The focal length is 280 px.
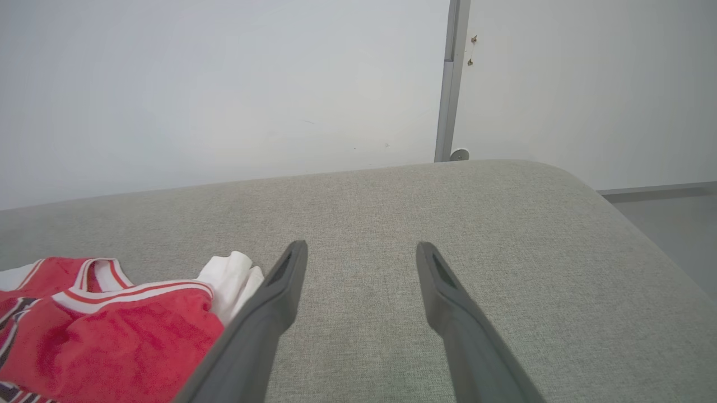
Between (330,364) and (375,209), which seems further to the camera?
(375,209)

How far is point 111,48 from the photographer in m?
0.414

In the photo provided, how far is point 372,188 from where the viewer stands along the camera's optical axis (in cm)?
34.5

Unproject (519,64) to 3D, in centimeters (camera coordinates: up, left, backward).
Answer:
(26.4, -31.2, -53.3)

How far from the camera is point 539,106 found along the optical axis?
0.588 meters

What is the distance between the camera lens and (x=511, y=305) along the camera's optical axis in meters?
0.210

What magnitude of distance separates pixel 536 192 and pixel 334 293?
0.267 meters

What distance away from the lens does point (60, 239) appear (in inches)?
12.40

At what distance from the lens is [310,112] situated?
1.635 ft

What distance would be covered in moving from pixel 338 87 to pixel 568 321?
43.6 centimetres

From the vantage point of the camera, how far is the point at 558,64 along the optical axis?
21.14 inches

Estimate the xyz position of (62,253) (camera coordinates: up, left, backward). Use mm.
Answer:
(-58, 324, -292)

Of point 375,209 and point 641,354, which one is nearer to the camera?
point 641,354

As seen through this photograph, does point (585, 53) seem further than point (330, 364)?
Yes

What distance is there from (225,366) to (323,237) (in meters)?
0.215

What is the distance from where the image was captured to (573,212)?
0.971 ft

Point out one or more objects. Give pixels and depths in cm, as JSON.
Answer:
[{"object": "pale wall", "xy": [224, 84], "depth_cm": 45.9}, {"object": "floor", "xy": [672, 212], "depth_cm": 74.1}, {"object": "grey post", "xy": [451, 79], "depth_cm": 52.5}]

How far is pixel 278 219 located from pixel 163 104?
351 millimetres
